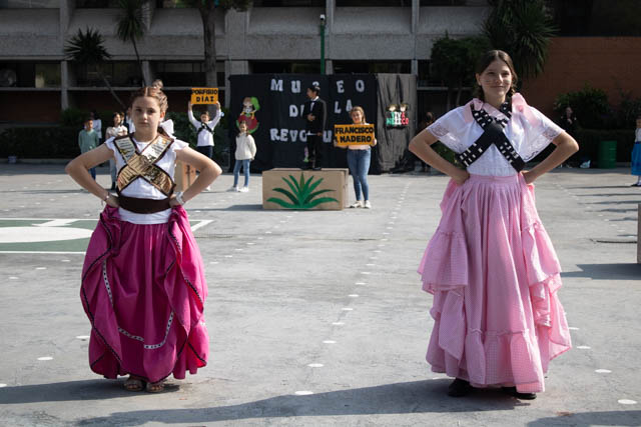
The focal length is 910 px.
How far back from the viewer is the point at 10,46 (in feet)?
117

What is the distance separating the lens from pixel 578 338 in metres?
6.49

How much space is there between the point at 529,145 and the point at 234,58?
29991 mm

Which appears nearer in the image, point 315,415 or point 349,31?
point 315,415

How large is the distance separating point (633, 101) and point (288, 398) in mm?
26861

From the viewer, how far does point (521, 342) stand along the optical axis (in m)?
4.84

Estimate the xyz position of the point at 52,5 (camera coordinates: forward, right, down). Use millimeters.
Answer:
(36750, -10808, -8404)

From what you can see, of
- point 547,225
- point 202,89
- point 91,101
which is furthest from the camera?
point 91,101

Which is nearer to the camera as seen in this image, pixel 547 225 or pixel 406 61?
pixel 547 225

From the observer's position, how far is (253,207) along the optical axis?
15.9 metres

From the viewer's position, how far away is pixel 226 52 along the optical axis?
34469 mm

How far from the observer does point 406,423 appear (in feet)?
15.1

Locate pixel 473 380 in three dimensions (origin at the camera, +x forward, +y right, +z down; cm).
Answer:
(487, 82, 89)

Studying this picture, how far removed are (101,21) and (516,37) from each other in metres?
16.2

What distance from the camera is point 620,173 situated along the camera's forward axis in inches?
971

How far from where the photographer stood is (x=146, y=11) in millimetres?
35344

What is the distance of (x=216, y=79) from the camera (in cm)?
3366

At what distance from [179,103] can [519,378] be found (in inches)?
1276

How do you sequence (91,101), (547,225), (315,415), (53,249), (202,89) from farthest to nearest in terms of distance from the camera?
1. (91,101)
2. (202,89)
3. (547,225)
4. (53,249)
5. (315,415)

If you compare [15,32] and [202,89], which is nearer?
[202,89]

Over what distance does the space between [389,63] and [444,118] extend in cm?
2996

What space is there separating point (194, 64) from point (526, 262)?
3194cm

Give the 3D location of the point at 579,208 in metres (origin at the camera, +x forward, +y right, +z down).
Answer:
(15.92, 4.53, -0.09)
